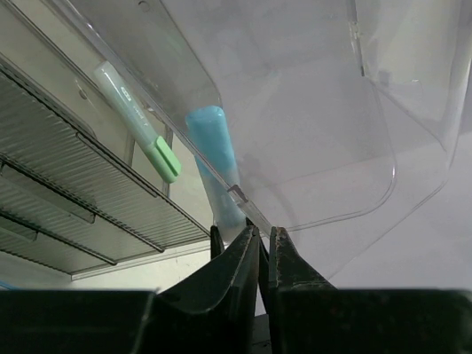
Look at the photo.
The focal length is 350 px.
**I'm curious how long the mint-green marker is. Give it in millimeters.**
112 mm

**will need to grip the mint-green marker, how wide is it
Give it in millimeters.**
19 mm

